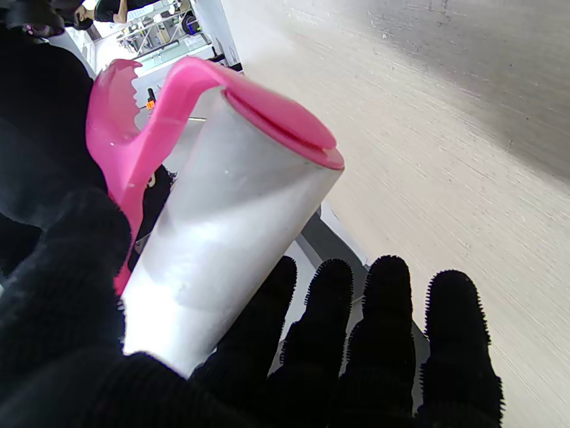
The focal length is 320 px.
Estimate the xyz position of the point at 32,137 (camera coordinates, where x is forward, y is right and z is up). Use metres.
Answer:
(0.127, -0.101, 0.030)

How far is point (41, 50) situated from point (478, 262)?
0.30 m

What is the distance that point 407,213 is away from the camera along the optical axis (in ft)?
1.07

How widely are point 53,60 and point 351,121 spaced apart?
0.900 ft

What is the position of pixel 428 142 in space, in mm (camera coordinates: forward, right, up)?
(243, 106, 53)

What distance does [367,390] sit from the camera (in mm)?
87

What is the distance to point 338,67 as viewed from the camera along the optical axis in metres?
0.33

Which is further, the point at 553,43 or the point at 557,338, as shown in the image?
the point at 557,338

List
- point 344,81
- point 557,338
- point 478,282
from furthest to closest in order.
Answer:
point 344,81 → point 478,282 → point 557,338

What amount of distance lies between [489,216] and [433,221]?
69mm

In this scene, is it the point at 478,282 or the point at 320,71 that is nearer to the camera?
the point at 478,282

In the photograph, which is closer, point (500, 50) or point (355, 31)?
point (500, 50)

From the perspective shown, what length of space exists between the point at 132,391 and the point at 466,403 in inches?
3.41

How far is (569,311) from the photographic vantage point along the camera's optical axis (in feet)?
0.61

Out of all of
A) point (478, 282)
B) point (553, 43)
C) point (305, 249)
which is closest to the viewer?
point (553, 43)

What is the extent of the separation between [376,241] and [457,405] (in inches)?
14.45

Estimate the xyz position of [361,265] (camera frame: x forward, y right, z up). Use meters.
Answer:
(0.625, 0.146, -0.099)

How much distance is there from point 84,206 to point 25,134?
0.08 m

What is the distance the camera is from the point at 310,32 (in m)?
0.35

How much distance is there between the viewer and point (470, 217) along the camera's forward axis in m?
0.23

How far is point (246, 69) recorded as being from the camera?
76.5 cm

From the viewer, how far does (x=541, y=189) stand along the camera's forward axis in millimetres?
170

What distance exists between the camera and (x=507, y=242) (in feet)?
0.69
